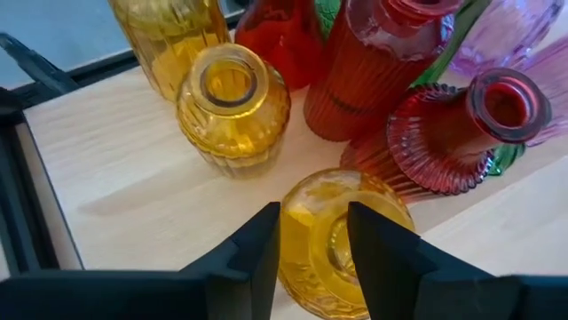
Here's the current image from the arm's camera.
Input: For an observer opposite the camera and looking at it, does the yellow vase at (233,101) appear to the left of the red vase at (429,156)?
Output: No.
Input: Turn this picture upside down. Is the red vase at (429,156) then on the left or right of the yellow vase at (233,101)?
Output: Left.
